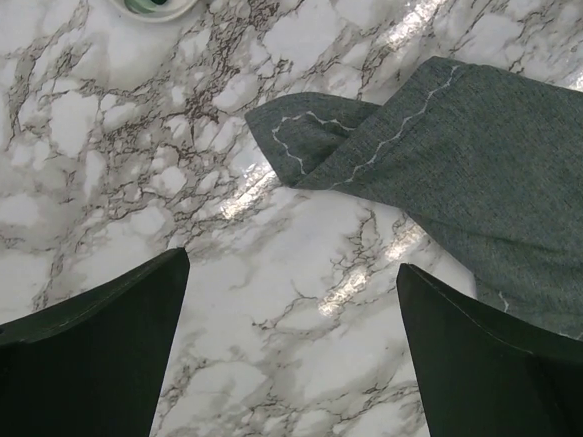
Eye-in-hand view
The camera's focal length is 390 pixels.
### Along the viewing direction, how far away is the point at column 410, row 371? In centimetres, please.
~34.2 centimetres.

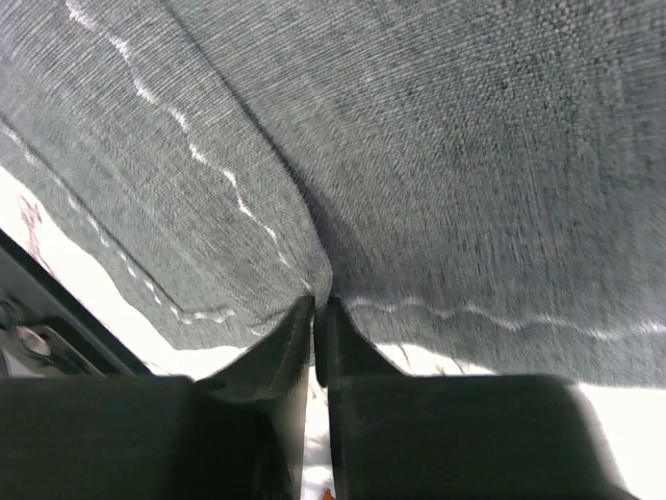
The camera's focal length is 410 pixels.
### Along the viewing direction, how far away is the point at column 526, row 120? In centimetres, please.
~10.1 centimetres.

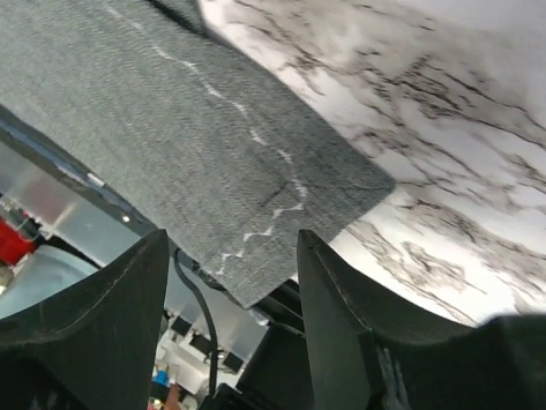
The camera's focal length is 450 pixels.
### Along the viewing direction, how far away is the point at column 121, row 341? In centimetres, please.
~9.4 centimetres.

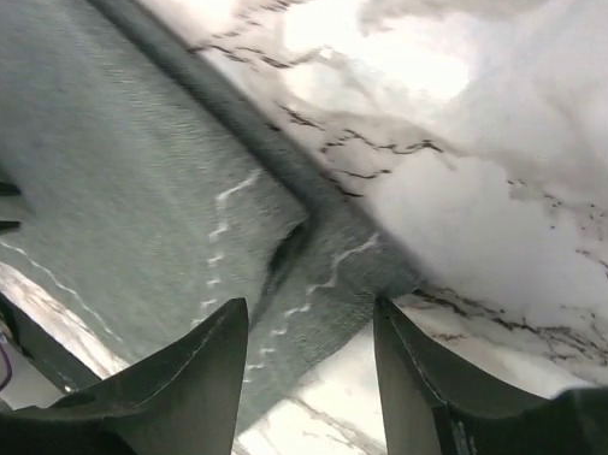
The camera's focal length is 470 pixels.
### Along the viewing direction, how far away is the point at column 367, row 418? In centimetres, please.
~19.9 centimetres.

